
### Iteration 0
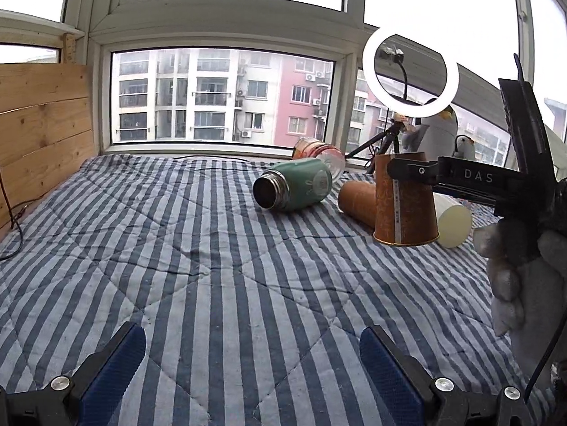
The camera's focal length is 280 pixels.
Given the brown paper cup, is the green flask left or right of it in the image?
left
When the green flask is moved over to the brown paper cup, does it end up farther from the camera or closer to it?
closer

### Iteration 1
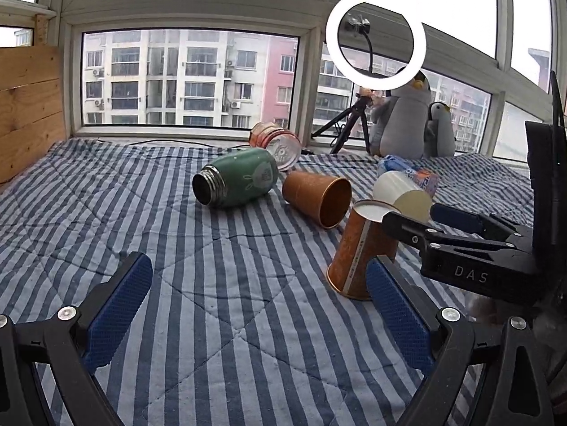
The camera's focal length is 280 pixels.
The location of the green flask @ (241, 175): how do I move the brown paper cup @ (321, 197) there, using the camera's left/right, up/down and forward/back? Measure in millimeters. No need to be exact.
left by 105 mm, then up by 29 mm, then forward by 40 mm
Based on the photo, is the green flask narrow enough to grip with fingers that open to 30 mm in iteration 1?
nope
